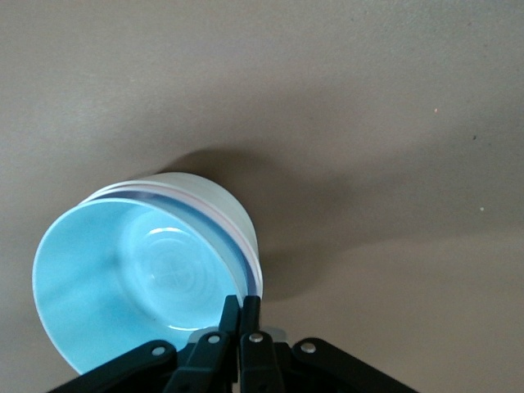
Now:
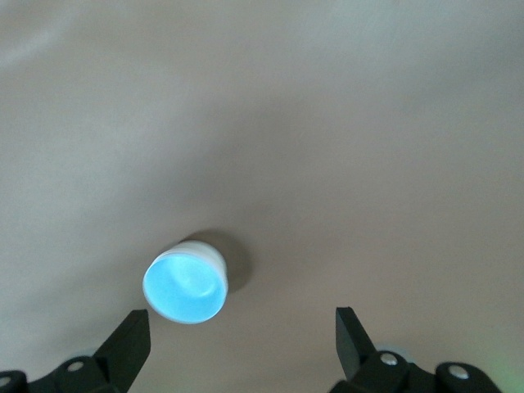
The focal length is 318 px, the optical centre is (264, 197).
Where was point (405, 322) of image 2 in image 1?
out of view
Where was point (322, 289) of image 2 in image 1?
[467, 319]
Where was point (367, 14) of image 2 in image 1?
out of view
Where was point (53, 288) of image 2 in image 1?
out of view
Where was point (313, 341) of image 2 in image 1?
out of view
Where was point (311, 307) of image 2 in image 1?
[426, 352]
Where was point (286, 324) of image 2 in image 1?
hidden
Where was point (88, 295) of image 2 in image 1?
out of view
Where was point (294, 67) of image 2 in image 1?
out of view
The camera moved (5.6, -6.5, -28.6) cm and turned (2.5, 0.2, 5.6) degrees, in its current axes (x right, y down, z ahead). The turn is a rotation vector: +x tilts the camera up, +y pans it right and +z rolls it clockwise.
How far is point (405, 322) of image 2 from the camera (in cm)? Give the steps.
Match in image 1: out of view, so can't triangulate
Depth by eye ≈ 50.7 cm
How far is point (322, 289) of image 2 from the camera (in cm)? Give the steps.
Match in image 1: (467, 319)
Lens distortion: small
Without the rotation = (467, 319) rotated by (-2.5, -0.2, -5.6) degrees = (481, 314)
Parallax in x = 481 − 322 = 159 px
Pixels from centre = 481 − 264 = 217 px
Depth = (focal length × move right − pixels from centre × move ahead) / parallax = (318 × 5.6 − 217 × (-28.6)) / 159 = (1780.8 − (-6206.2)) / 159 = 7987 / 159 = 50.2 cm
